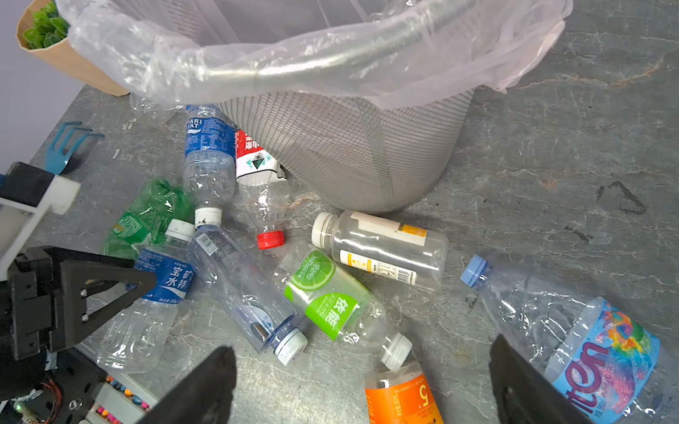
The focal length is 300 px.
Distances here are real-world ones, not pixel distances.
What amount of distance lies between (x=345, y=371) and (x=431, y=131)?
0.262 meters

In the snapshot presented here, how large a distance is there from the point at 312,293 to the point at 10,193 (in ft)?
0.878

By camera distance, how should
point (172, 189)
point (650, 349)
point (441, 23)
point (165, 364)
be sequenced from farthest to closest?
point (172, 189), point (165, 364), point (650, 349), point (441, 23)

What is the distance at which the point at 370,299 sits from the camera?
31.0cm

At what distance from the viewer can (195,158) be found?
40.6cm

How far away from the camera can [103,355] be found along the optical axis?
0.407 m

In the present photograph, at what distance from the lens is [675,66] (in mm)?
337

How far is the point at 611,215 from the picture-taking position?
315 millimetres

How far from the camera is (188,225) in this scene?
0.405 meters

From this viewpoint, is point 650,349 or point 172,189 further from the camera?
point 172,189

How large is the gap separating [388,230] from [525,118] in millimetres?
235

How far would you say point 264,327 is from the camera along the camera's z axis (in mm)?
328

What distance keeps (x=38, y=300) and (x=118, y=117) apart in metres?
0.381

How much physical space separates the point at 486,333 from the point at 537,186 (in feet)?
0.564

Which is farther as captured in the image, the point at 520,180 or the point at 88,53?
the point at 520,180

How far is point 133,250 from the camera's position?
41.5cm

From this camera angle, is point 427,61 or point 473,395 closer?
point 427,61

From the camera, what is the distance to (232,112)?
0.610 ft

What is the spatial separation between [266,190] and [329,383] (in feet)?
0.713

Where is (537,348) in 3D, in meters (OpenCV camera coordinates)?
(0.182, 0.116, 0.269)

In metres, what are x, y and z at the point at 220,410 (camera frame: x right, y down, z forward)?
(-0.034, 0.053, 0.093)

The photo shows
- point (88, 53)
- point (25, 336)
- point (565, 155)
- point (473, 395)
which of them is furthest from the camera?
point (565, 155)

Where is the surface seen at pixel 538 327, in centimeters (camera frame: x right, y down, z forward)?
(18.2, 9.8, 26.7)
